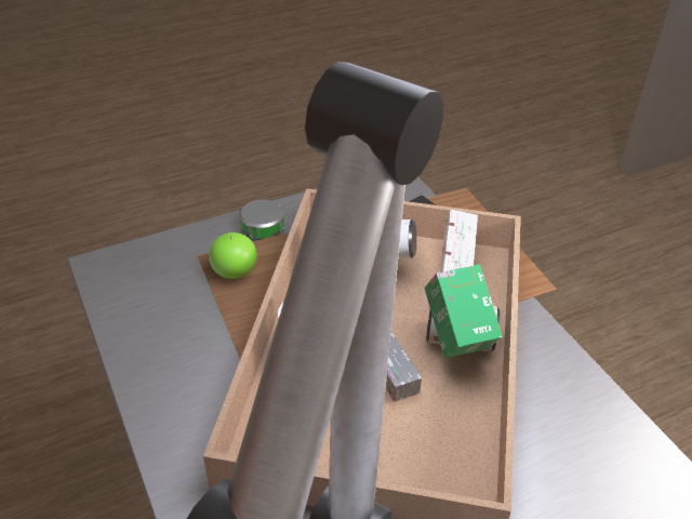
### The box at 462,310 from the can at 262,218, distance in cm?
47

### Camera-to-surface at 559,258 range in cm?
252

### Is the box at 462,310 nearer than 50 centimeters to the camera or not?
No.

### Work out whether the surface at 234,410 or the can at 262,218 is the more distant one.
can at 262,218

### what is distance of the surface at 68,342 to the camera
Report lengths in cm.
221

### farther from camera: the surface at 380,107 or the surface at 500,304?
surface at 500,304

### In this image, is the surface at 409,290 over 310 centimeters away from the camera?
No.

